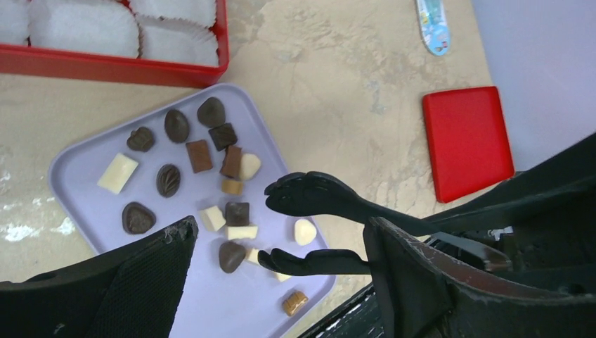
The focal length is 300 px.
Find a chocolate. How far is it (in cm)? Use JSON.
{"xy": [199, 155], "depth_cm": 33.2}
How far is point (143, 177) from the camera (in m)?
0.32
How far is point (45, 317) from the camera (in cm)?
6.2
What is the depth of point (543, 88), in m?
0.62
